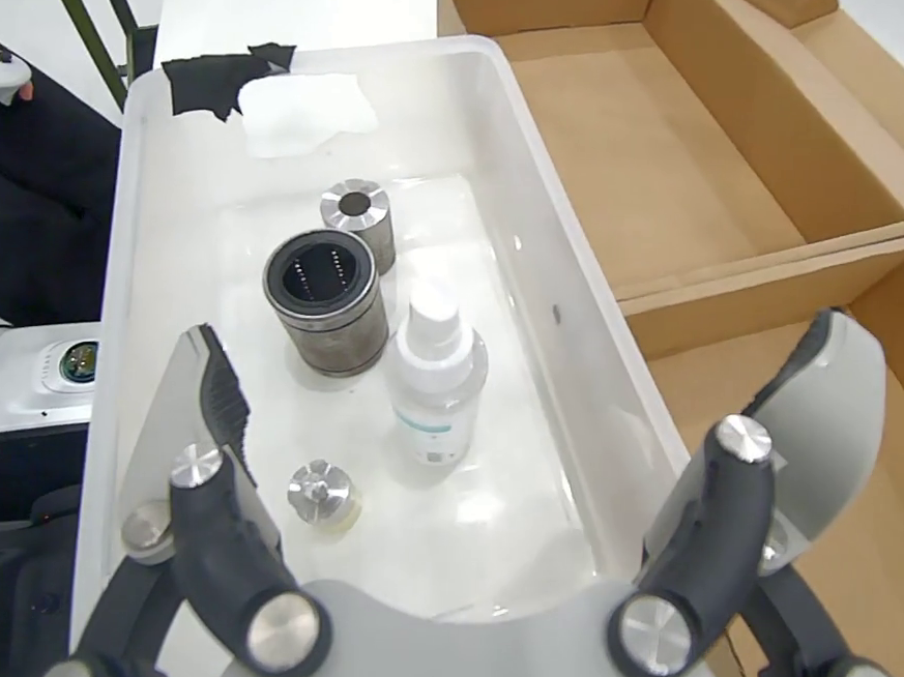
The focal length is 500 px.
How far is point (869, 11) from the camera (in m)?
1.853
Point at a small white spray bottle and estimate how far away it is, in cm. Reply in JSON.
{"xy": [434, 376], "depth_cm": 16.7}
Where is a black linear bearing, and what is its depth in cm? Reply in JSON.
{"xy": [330, 305], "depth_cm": 21.9}
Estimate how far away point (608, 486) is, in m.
0.219
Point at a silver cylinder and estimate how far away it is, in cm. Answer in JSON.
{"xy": [357, 212], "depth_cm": 27.2}
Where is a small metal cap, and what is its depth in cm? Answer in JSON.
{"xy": [324, 491], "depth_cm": 20.4}
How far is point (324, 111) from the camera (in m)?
0.289
